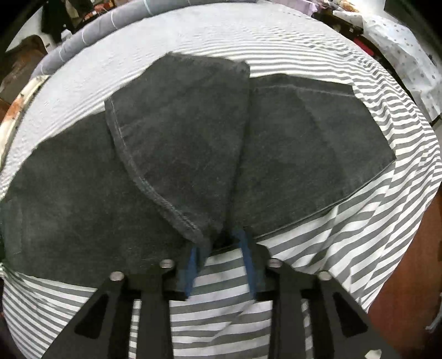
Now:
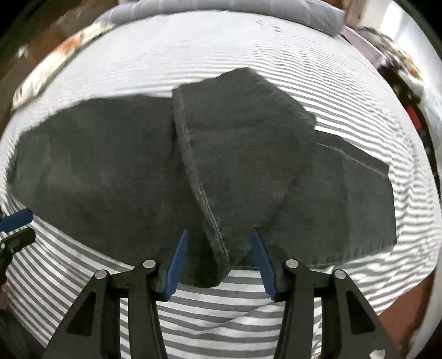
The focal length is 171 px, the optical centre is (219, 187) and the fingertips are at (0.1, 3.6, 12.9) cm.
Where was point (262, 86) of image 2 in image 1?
[186, 60]
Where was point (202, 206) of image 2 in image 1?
[150, 194]
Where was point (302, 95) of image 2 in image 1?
[233, 54]
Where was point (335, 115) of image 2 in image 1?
[273, 59]
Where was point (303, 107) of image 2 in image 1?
[232, 60]
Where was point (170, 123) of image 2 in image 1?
[108, 131]
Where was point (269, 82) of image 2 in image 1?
[194, 55]
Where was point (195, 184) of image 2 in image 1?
[136, 177]
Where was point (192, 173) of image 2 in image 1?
[131, 168]
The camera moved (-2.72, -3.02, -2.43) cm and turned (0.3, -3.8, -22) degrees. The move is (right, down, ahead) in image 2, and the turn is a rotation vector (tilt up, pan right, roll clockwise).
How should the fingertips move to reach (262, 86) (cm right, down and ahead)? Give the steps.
Same point in image 1: (186, 60)
Lens distortion: too large to triangulate
Estimated depth ≈ 22.3 cm
Right of the camera ≈ 6.7 cm
Down from the camera ≈ -15.5 cm
From the fingertips = (right, down, depth) - fingertips = (6.7, -15.5, 22.3) - (0.1, 3.6, 12.9) = (6.6, -19.1, 9.4) cm
Would the fingertips close on that exact spot? no
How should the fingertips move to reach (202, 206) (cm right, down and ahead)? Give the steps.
Same point in image 1: (150, 194)
Lens distortion: too large to triangulate
Estimated depth ≈ 16.6 cm
Right of the camera = (x - centre x) * depth / focal length = (202 - 219) * 16.6 / 171 = -1.7 cm
Down from the camera = (y - centre y) * depth / focal length = (206 - 187) * 16.6 / 171 = 1.8 cm
From the fingertips = (right, down, depth) - fingertips = (-1.7, 1.8, 16.6) - (0.1, 3.6, 12.9) = (-1.8, -1.8, 3.7) cm
Would the fingertips close on that exact spot? no
